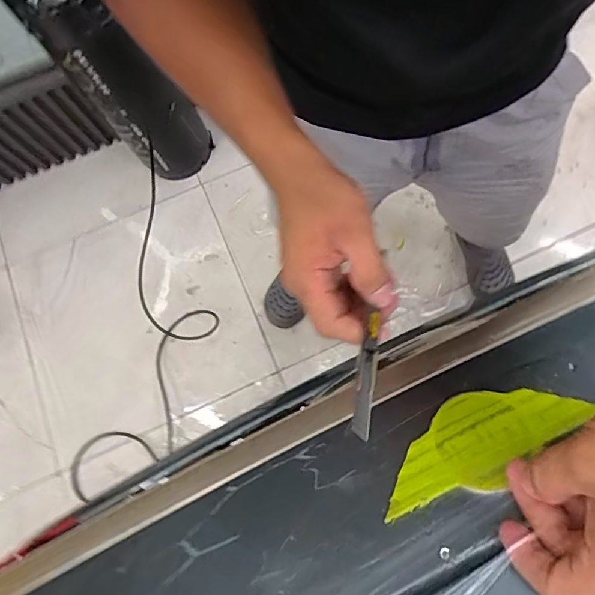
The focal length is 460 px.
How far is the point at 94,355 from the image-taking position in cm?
133.0

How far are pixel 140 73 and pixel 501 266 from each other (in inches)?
38.85

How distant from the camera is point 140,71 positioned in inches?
41.66

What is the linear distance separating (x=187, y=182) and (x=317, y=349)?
0.610m

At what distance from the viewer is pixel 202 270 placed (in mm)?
1339

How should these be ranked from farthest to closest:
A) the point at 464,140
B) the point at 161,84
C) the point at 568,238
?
the point at 568,238 > the point at 161,84 > the point at 464,140

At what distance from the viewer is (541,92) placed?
19.66 inches

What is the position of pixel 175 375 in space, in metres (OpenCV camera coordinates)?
(-0.319, 0.203, 1.266)

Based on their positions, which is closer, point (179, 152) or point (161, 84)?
point (161, 84)

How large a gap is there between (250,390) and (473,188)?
0.827m

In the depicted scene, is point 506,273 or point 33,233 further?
point 33,233

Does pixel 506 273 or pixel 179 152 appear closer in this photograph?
pixel 506 273

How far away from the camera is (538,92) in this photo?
19.65 inches

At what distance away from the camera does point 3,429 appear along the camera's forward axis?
137.2cm

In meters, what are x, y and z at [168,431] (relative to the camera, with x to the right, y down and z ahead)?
(-0.321, 0.336, 1.219)

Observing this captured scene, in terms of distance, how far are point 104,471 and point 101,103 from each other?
887 mm

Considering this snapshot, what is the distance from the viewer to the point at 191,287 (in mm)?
1320

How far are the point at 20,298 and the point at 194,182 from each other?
1.888 ft

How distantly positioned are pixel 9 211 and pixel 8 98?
0.350 m

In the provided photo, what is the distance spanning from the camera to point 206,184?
1.381m

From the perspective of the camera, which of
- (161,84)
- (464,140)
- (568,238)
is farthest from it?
(568,238)

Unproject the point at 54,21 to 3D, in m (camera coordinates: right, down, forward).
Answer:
(-0.426, -0.487, 0.827)

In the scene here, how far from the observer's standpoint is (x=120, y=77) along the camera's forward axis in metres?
1.015
